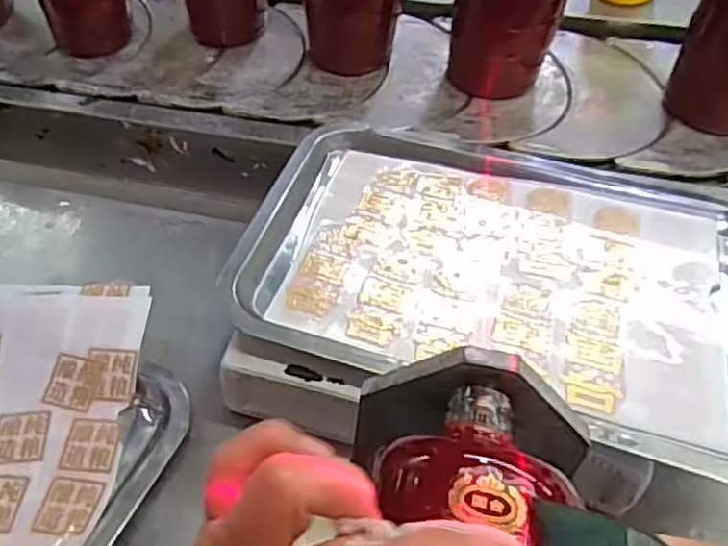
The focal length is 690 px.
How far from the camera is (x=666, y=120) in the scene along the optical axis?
580mm

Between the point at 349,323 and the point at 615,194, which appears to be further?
the point at 615,194

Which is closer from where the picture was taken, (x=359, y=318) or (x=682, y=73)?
(x=359, y=318)

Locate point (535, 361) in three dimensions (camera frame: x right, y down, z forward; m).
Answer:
(0.091, 0.048, 0.389)

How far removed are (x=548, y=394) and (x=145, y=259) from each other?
1.005 feet

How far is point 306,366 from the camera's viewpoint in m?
0.373

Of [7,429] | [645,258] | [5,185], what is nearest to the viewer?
[7,429]

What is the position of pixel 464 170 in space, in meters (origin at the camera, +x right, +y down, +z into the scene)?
(0.068, -0.071, 0.490)

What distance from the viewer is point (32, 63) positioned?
589 millimetres

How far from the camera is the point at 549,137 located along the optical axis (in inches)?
21.89

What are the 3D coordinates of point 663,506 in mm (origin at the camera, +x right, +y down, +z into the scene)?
(154, 121, 389)

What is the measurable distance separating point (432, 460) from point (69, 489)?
215mm

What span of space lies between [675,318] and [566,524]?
22.0 centimetres

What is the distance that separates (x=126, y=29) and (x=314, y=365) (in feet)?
1.377

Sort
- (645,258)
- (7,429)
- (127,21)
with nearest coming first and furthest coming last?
1. (7,429)
2. (645,258)
3. (127,21)

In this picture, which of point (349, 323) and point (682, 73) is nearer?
point (349, 323)

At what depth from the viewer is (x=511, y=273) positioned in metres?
0.434

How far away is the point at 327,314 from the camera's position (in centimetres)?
40.2

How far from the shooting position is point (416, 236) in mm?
449

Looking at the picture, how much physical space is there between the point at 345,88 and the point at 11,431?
0.375 metres

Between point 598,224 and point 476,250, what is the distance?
0.083 meters

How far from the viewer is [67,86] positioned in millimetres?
561

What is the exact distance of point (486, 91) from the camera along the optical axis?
587 millimetres
